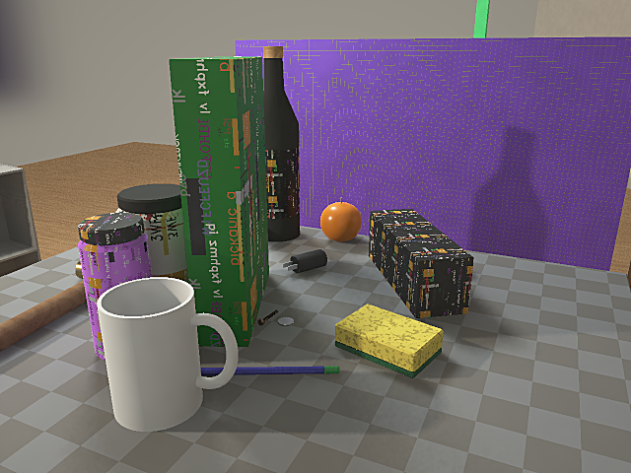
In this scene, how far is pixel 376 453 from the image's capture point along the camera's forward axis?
0.41 m

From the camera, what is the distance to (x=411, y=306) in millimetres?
619

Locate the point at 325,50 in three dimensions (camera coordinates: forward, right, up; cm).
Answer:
(108.6, 2.2, 38.7)

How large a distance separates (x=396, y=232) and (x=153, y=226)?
0.31 m

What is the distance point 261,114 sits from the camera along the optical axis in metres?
0.63

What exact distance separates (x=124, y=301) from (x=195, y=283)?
0.280 feet

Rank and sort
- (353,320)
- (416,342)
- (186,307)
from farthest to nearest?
1. (353,320)
2. (416,342)
3. (186,307)

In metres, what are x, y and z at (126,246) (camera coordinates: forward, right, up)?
(0.483, -0.175, -0.010)

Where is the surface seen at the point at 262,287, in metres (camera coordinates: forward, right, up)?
(0.660, -0.067, -0.064)

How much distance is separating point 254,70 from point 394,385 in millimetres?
361

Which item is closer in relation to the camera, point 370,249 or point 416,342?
point 416,342

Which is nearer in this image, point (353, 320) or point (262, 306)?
point (353, 320)

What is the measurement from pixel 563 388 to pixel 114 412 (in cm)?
40.1

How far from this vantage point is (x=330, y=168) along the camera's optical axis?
1.16 meters

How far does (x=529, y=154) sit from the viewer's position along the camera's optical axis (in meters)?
0.98

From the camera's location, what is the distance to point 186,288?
44.9cm

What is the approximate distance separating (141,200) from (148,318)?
0.580ft

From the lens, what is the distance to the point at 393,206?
3.703ft

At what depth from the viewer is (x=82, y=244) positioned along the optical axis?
0.49m

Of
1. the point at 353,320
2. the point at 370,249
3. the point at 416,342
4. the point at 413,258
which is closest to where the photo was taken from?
the point at 416,342

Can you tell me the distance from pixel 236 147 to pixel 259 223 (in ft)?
0.53

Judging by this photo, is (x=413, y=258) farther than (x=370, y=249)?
No

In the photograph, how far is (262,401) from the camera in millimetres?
465
